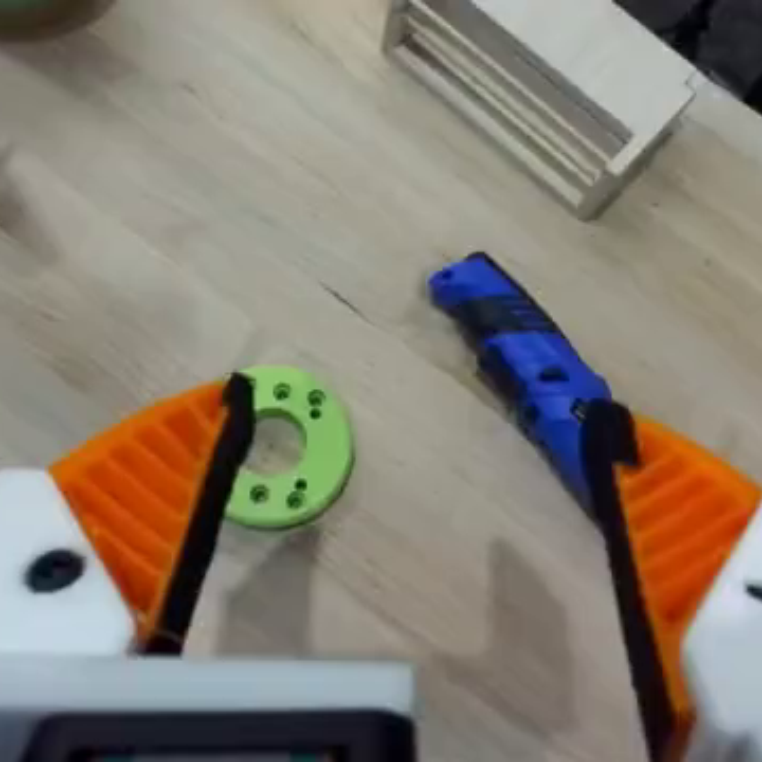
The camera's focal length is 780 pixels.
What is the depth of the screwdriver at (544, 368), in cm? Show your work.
True span ≈ 4.9 cm
Edges: (504, 400), (572, 347)
Span in the image = √((572 - 504)² + (400 - 347)²) = 86 px
Depth = focal length · true span / span in the image = 780 · 4.9 / 86 = 44.4 cm
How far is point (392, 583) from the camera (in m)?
0.421
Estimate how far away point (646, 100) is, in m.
0.488
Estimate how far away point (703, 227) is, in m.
0.529
